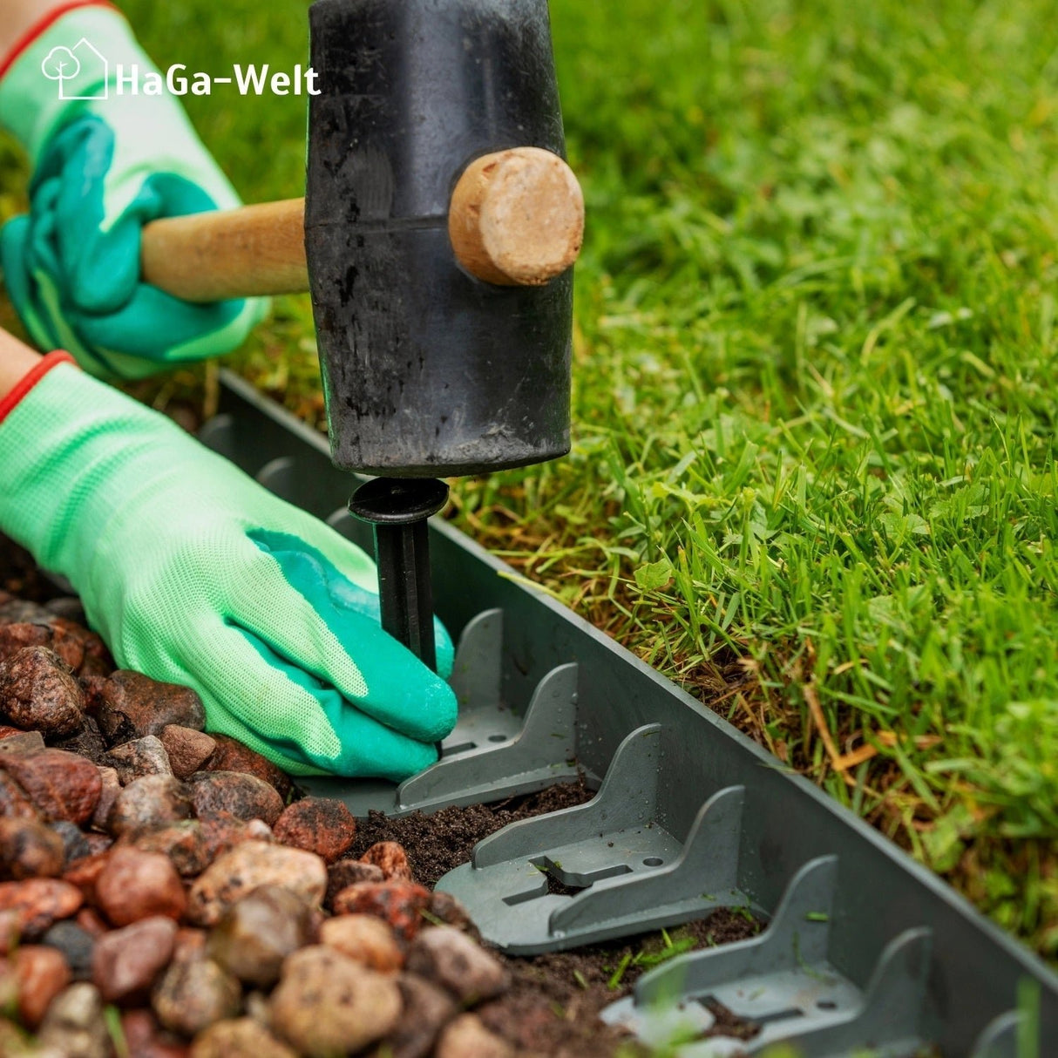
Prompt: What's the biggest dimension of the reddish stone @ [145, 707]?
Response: About 33 mm

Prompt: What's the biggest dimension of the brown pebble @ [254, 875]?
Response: About 37 mm

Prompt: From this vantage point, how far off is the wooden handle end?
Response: About 489 mm

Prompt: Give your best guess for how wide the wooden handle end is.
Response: About 37 mm

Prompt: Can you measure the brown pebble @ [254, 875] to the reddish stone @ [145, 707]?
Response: About 105 mm

